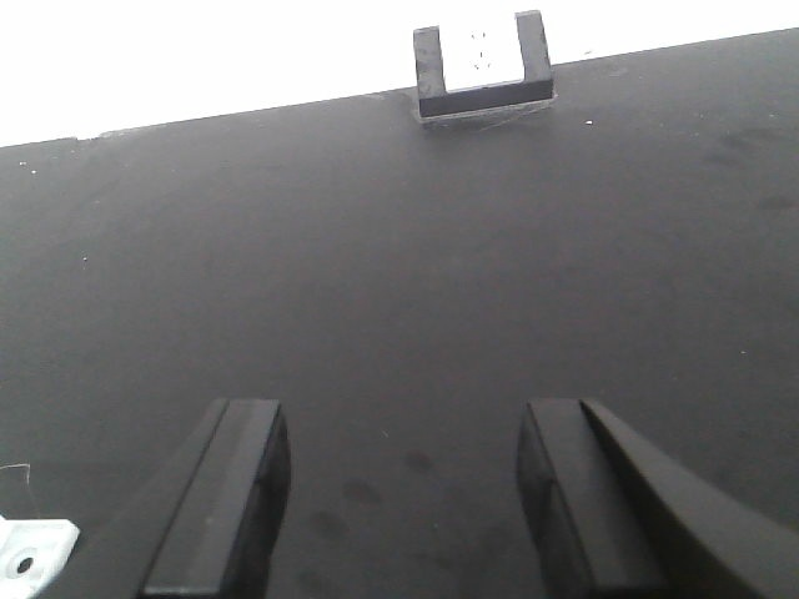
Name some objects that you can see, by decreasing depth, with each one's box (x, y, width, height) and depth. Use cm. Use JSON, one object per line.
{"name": "white plastic part", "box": [438, 12, 86, 80], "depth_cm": 68.2}
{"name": "black U-shaped block", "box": [413, 10, 141, 110], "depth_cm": 68.1}
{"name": "white plastic part", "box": [0, 517, 80, 82], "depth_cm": 34.1}

